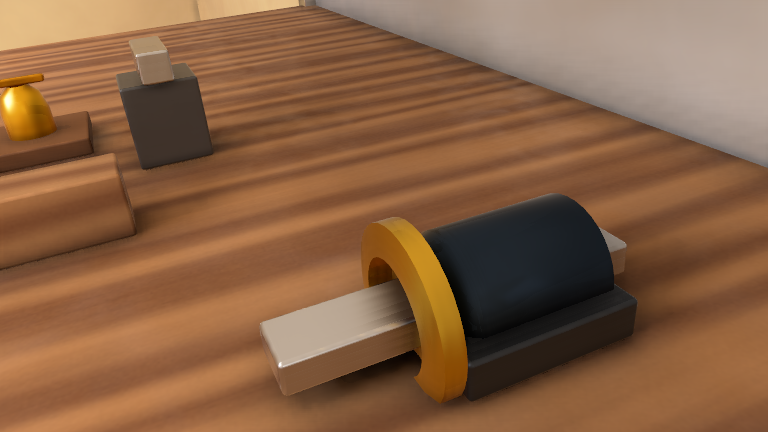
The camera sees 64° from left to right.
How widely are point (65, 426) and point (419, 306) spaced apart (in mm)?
127

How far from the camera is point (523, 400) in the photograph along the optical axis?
20.0cm

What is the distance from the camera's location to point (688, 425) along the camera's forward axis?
186 mm

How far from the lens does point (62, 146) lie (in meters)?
0.43

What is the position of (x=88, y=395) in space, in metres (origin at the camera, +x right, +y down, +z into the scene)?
(-0.105, 0.064, 0.218)

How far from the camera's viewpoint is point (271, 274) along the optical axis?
0.918 feet

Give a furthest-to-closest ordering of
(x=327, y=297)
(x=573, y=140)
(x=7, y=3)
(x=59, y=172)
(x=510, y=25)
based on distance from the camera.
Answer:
(x=7, y=3)
(x=510, y=25)
(x=573, y=140)
(x=59, y=172)
(x=327, y=297)

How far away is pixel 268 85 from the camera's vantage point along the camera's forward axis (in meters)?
0.57

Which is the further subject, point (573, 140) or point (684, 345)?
point (573, 140)

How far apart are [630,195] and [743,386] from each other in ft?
0.46

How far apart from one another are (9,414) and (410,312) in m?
0.14

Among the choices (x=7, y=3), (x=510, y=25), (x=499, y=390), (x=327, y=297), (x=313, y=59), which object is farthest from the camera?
(x=7, y=3)

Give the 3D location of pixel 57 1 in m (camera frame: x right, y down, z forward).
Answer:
(-1.507, -0.990, 2.827)

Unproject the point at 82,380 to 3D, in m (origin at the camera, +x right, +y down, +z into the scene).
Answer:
(-0.111, 0.061, 0.226)

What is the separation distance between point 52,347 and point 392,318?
142mm

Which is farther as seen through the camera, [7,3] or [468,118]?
[7,3]

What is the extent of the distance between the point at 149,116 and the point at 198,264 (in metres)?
0.14

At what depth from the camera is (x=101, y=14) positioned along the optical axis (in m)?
2.92

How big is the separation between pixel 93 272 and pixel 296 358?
0.501ft

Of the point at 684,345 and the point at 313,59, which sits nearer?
the point at 684,345

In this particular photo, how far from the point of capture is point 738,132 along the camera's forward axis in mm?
348

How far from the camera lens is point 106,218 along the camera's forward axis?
12.32 inches

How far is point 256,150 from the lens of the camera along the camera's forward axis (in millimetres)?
421
